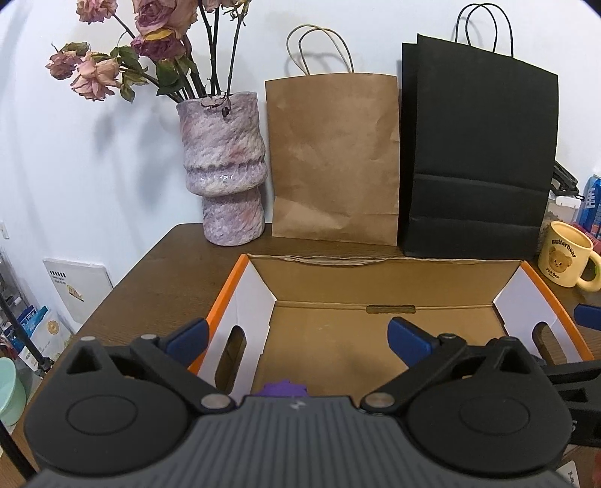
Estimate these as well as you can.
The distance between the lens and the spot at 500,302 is 10.6 inches.
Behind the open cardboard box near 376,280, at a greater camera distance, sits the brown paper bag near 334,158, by 4.2 inches.
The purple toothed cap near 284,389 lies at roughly 8.1 inches from the camera.
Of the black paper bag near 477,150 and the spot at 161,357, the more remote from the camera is the black paper bag near 477,150.
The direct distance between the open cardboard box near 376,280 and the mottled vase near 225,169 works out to 9.8 inches.
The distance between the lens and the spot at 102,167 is 20.9 inches.
